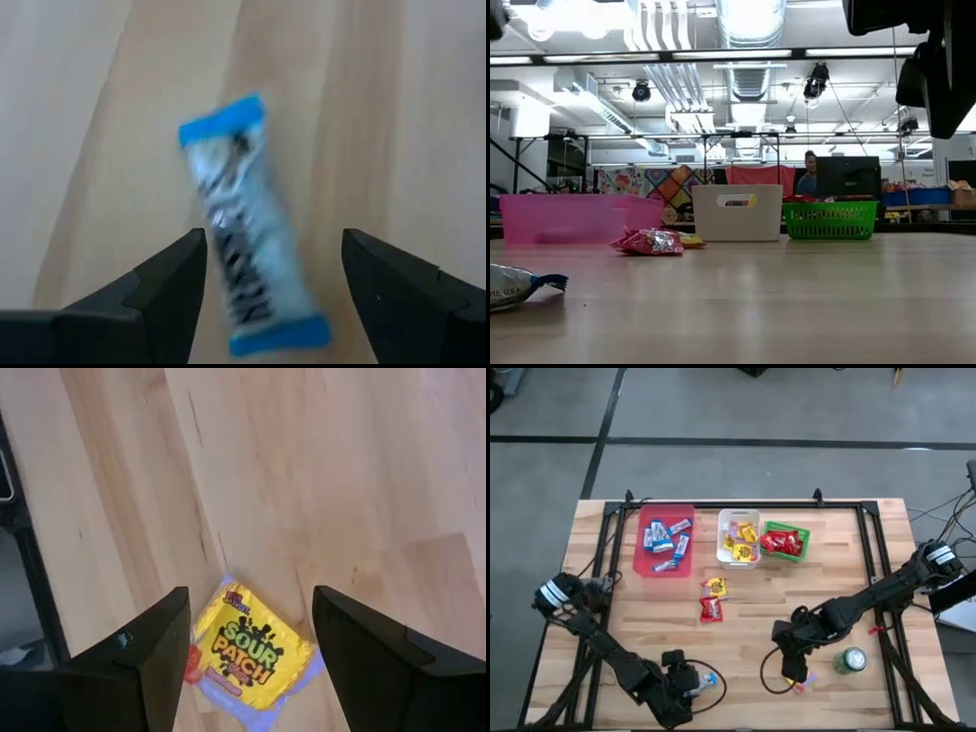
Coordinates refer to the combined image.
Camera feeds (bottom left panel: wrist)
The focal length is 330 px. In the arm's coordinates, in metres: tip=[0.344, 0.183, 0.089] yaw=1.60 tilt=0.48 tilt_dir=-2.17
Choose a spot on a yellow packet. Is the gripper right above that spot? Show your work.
Yellow packet: pixel (256, 651)
Where the gripper would land: (307, 568)
Error right in the picture ≈ -0.025 m
Error up in the picture ≈ -0.049 m
Picture right, in the arm's axes = (cos(yaw), sin(yaw)) = (cos(1.60), sin(1.60)) = (-0.029, 1.000)
Picture up, in the arm's axes = (-sin(yaw), cos(yaw)) = (-1.000, -0.029)
Move = error right × picture right + error up × picture up = -0.025 × (-0.029, 1.000) + (-0.049) × (-1.000, -0.029) = (0.050, -0.024) m
Goal = tip + move = (0.344, 0.183) + (0.050, -0.024) = (0.394, 0.159) m
Distance to move = √(0.050² + (-0.024)²) = 0.055 m
Lined up (within 0.02 m)? 0.055 ≥ 0.02, so no
